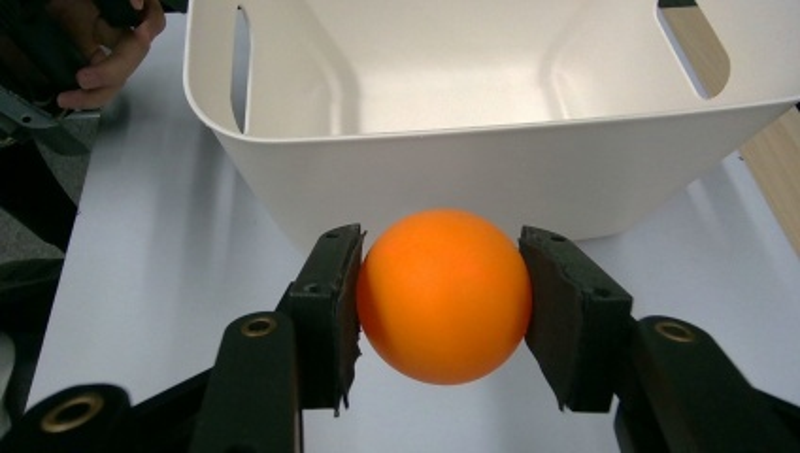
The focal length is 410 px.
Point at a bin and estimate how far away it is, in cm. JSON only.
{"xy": [472, 114], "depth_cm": 33.0}
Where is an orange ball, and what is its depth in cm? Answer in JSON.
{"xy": [442, 297], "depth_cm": 6.7}
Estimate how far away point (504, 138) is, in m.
0.15
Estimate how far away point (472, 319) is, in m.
0.07
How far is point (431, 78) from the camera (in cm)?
34.0
